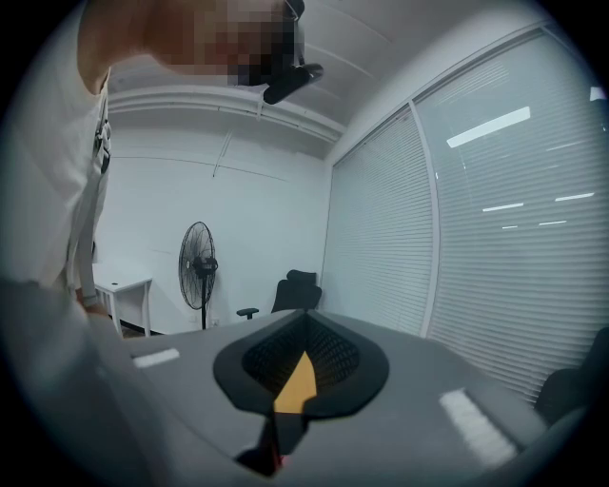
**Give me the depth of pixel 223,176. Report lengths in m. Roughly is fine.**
Somewhere near 1.50 meters.

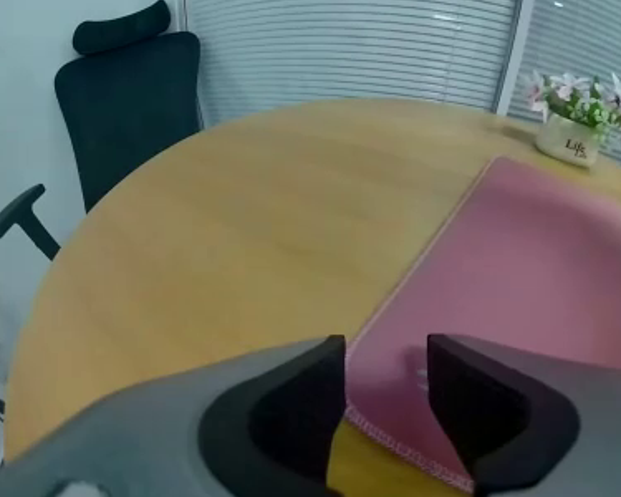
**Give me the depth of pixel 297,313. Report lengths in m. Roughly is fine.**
Somewhere near 0.16 meters.

